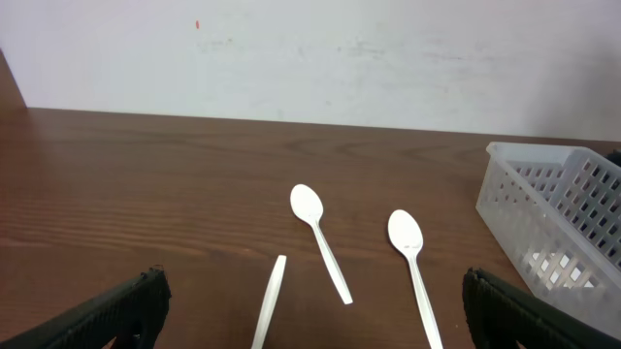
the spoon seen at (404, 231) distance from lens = 14.0 inches.
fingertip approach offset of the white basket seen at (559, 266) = 5.2 inches.
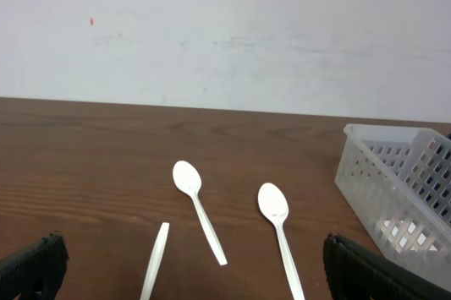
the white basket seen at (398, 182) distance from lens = 10.7 inches.
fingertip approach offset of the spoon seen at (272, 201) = 8.7 inches.
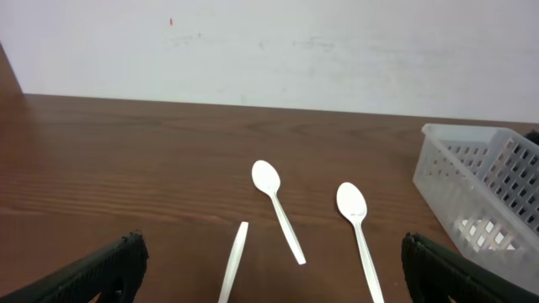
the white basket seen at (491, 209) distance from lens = 9.9 inches.
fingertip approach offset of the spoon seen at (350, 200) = 8.7 inches.
